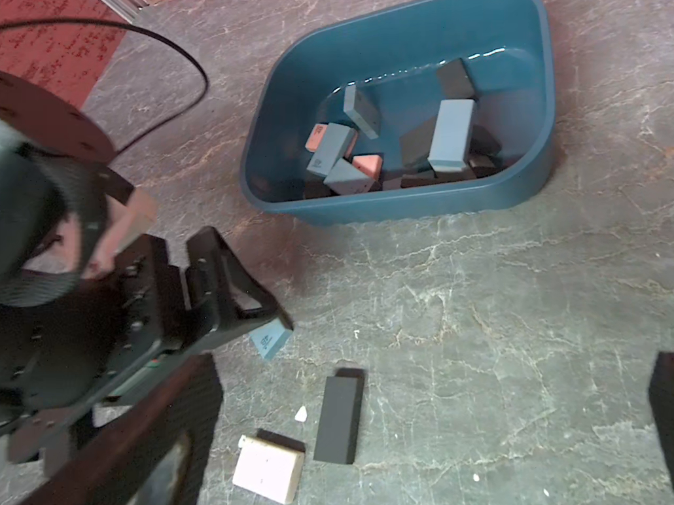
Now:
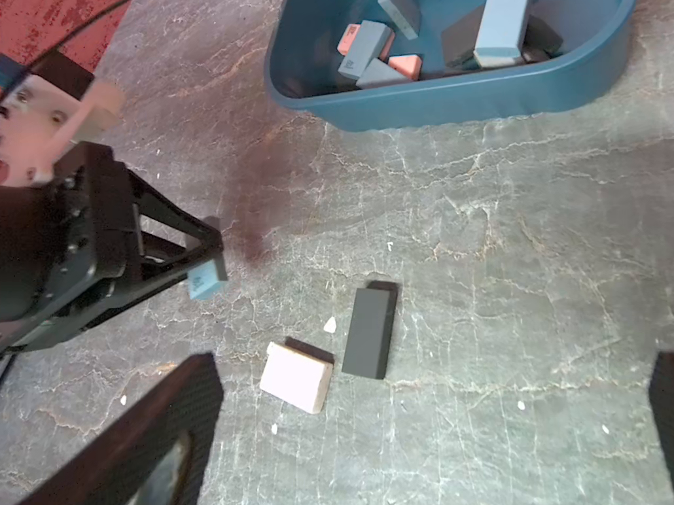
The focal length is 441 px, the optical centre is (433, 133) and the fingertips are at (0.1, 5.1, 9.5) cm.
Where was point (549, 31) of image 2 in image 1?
[490, 137]
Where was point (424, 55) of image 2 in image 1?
[384, 154]
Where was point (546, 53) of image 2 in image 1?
[488, 158]
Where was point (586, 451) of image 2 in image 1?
out of view
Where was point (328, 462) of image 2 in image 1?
out of view
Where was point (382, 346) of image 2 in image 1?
[352, 431]
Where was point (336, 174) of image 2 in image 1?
[305, 266]
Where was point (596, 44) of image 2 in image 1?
[528, 160]
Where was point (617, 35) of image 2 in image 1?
[544, 150]
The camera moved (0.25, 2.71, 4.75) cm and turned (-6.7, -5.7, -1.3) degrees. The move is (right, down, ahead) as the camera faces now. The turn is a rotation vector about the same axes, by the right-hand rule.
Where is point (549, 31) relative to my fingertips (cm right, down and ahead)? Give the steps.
Match in image 1: (490, 137)
Lens distortion: small, but non-square pixels can throw off triangulation
Depth by eye ≈ 28.6 cm
Right of the camera ≈ 7.6 cm
Down from the camera ≈ -6.2 cm
Offset = (right, down, depth) - fingertips = (7.6, -6.2, 28.6) - (0.1, 5.1, 9.5) = (7.5, -11.3, 19.1) cm
Between the fingers? no
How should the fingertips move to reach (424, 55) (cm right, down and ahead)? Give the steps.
Match in image 1: (384, 154)
Lens distortion: small, but non-square pixels can throw off triangulation
Depth by eye ≈ 33.4 cm
Right of the camera ≈ -0.7 cm
Down from the camera ≈ -5.5 cm
Offset = (right, down, depth) - fingertips = (-0.7, -5.5, 33.4) - (0.1, 5.1, 9.5) = (-0.8, -10.6, 23.9) cm
Between the fingers? no
